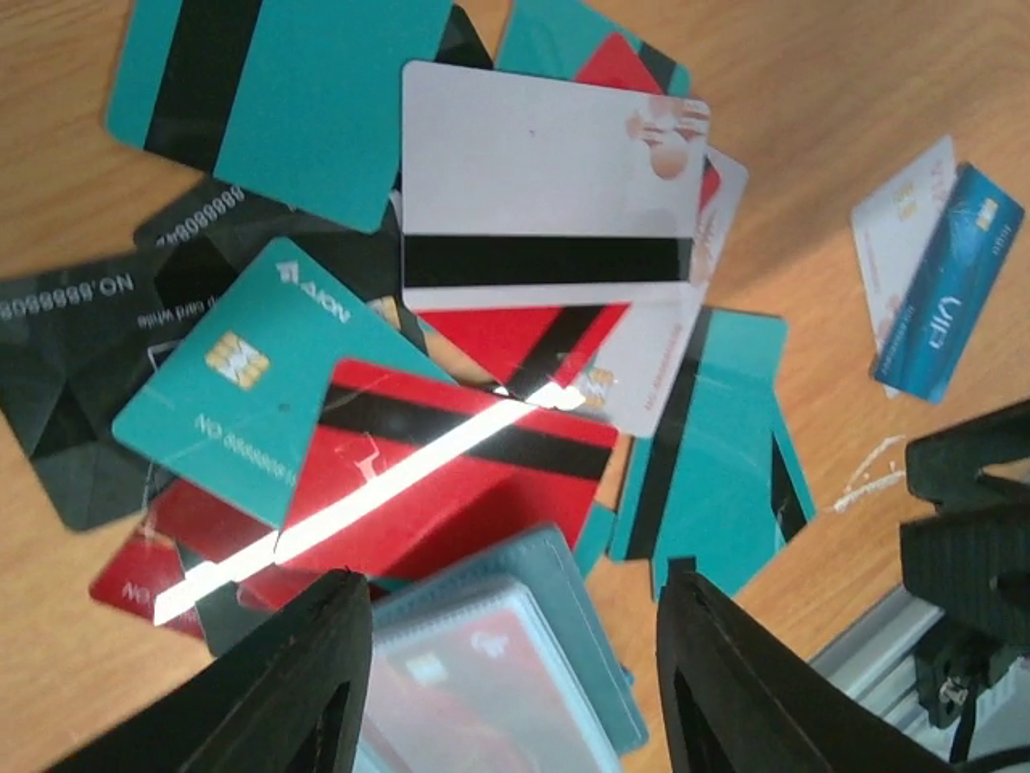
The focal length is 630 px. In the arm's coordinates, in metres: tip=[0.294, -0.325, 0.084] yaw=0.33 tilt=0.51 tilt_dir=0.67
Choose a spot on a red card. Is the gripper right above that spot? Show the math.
Red card: at (383, 508)
Going straight down, the gripper lands at: (383, 448)
Gap right in the picture ≈ -0.001 m
Gap up in the picture ≈ -0.016 m
Picture right, in the arm's axes = (cos(yaw), sin(yaw)) = (cos(0.33), sin(0.33)) = (0.946, 0.324)
Picture up, in the arm's axes = (-sin(yaw), cos(yaw)) = (-0.324, 0.946)
Move = gap right · picture right + gap up · picture up = -0.001 · (0.946, 0.324) + (-0.016) · (-0.324, 0.946) = (0.004, -0.015) m
New position = tip + move = (0.294, -0.325) + (0.004, -0.015) = (0.298, -0.340) m
Length of the move = √(0.004² + (-0.015)²) = 0.016 m
Lined up (within 0.02 m)? 0.016 < 0.02, so yes
